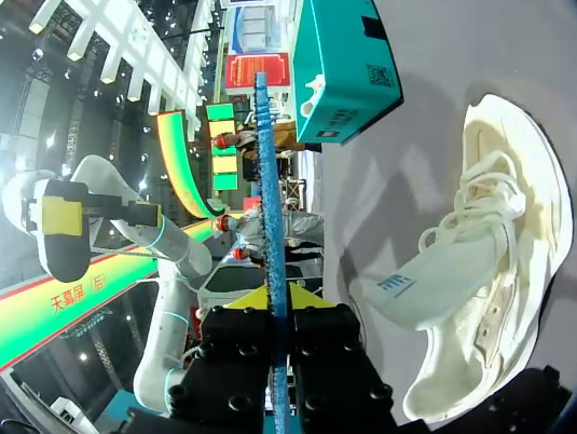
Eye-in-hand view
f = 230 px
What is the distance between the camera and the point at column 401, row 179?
I'd say 0.361 meters.

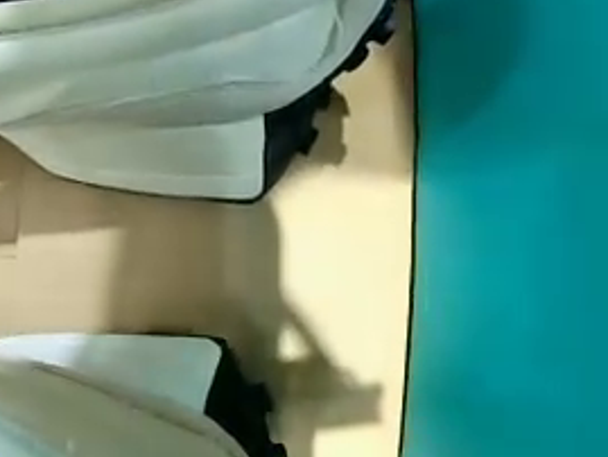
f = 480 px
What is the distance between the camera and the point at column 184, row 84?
I'd say 0.096 meters.

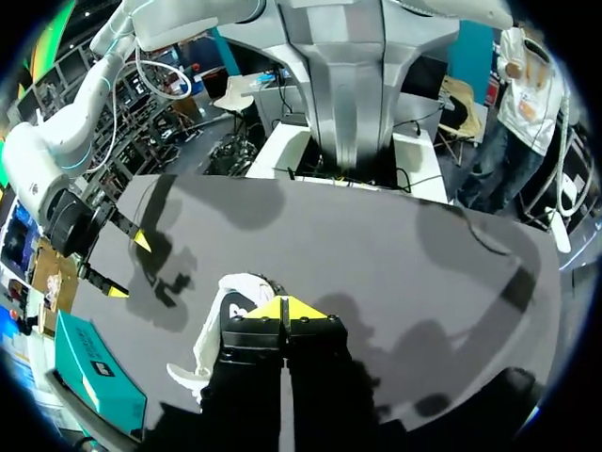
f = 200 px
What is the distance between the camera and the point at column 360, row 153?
I'd say 0.669 meters.

